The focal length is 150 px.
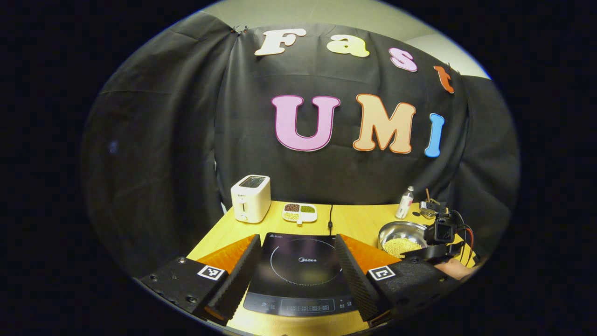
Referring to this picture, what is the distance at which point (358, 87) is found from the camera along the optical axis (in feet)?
1.842

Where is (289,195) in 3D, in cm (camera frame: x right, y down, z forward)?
(-4.9, 13.8, 76.5)

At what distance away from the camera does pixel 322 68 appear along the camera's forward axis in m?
0.561

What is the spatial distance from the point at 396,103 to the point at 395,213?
2.078 feet

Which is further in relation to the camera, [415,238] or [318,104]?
[318,104]

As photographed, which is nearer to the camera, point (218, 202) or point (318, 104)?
point (318, 104)

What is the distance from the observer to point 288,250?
1.205 feet

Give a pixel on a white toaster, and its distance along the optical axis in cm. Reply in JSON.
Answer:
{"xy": [250, 198], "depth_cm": 52.1}

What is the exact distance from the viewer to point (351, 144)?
641mm

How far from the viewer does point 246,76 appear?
618 millimetres

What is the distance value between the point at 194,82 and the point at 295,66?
50.4cm

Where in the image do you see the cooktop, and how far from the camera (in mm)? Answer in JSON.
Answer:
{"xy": [301, 273], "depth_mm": 287}

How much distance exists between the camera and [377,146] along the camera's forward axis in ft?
2.066

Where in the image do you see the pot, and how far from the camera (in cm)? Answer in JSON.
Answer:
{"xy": [402, 235], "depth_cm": 43.2}

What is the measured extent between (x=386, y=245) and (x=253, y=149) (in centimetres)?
75.6

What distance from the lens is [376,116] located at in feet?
1.909

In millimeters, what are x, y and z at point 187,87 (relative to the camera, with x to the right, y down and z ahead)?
(-494, -422, 417)

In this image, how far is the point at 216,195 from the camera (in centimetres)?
79.3

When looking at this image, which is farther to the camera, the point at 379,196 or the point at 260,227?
the point at 379,196

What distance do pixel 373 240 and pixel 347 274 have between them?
0.512m

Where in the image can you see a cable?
(330,222)
